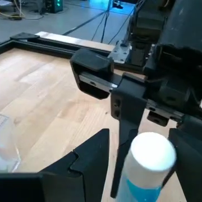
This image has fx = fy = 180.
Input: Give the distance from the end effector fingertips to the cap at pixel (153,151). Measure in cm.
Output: Distance is 2.7 cm.
